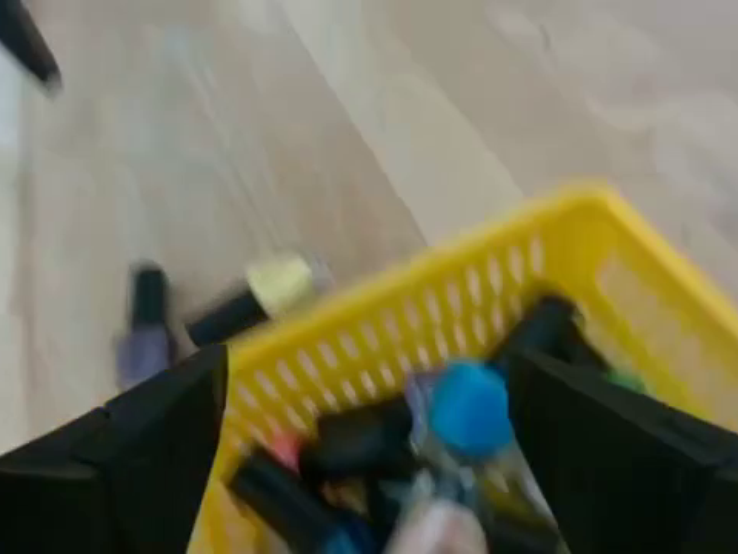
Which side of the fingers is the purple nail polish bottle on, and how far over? Left 3.1 inches.
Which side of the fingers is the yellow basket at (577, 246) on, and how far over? Right 2.6 inches.
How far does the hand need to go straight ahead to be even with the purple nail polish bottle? 3.2 inches.
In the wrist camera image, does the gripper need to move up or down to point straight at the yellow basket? Up.
